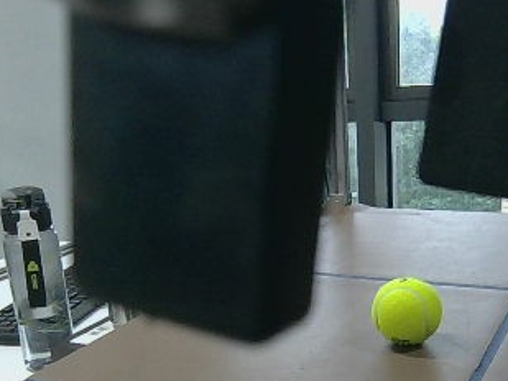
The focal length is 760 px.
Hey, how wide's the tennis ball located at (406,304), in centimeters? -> About 6.6 cm.
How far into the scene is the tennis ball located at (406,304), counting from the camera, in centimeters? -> Depth: 72.8 cm.
